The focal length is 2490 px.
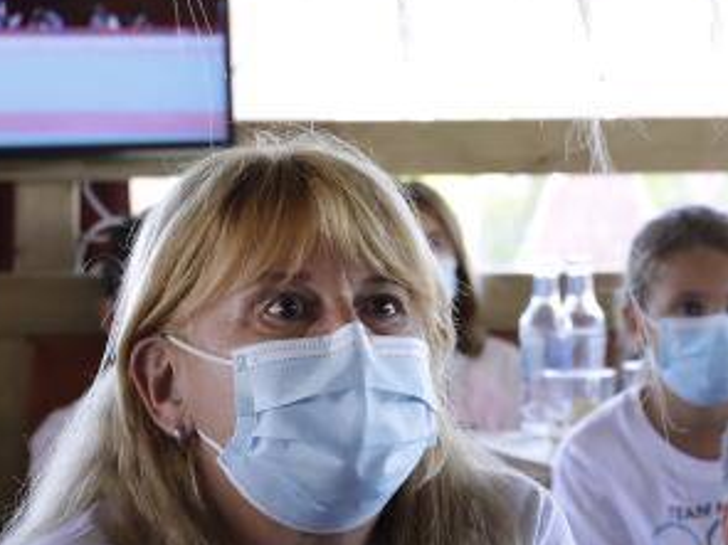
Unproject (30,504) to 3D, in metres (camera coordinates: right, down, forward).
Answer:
(-0.31, 0.22, 2.33)

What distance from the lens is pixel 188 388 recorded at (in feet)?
7.43

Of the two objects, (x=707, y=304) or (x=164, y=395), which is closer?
(x=164, y=395)

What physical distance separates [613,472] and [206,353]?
187 centimetres

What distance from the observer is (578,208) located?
653 cm

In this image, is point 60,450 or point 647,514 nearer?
point 60,450

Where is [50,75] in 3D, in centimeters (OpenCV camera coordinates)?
(-69, -44, 552)

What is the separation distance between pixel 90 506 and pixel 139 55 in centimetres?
342

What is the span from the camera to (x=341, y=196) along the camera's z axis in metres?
2.23

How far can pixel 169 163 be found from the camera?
5.64m

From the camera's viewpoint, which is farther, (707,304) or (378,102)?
(378,102)

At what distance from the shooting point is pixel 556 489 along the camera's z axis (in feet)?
13.3

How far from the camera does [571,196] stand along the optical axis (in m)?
6.53

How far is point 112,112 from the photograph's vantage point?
18.2 ft

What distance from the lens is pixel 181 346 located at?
2.27 metres

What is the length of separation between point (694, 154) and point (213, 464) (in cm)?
379

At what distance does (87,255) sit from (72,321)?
6.1 inches

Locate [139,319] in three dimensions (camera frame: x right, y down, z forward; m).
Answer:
(-0.21, 0.04, 2.28)

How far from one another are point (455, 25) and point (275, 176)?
1.08m

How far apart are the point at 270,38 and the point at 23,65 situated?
0.56m

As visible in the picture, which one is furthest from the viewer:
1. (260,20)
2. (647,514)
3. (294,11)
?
(260,20)

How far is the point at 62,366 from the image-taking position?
18.5ft

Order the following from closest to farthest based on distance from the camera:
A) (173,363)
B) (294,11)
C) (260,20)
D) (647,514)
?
(294,11), (173,363), (647,514), (260,20)
